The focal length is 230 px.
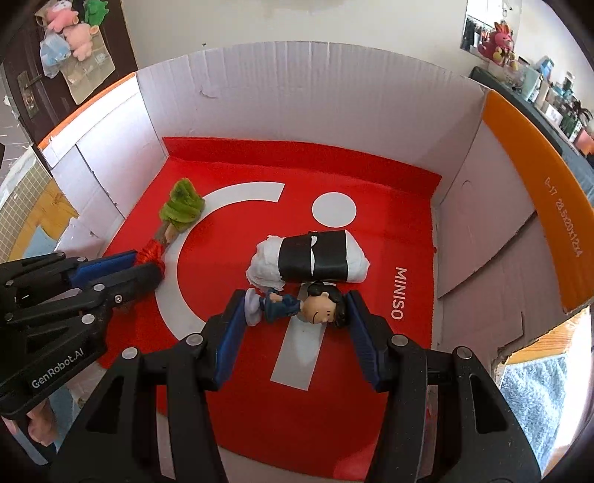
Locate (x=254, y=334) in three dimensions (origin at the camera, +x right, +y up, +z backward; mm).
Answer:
(-23, -53, -119)

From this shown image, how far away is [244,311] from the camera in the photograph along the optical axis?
10.5cm

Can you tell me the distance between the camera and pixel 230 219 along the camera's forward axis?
0.17 meters

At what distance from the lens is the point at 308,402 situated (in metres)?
0.10

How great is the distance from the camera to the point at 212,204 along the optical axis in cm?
17.5

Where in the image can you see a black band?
(314, 256)

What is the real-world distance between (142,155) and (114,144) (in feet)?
0.13

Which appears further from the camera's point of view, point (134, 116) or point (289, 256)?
point (134, 116)

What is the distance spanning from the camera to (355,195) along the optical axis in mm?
170

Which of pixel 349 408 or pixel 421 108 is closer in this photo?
pixel 349 408

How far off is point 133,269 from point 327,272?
116 mm

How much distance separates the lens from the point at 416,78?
101 mm

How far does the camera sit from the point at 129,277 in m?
0.11

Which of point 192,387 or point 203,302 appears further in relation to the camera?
point 203,302

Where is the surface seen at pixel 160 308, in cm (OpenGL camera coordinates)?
(-8.9, -4.6, -12.9)

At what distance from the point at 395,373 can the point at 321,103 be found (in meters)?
0.16

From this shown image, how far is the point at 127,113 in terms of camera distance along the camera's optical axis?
0.471 feet

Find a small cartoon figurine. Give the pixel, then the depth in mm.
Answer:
(297, 303), 112 mm

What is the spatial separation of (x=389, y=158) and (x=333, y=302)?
114 millimetres
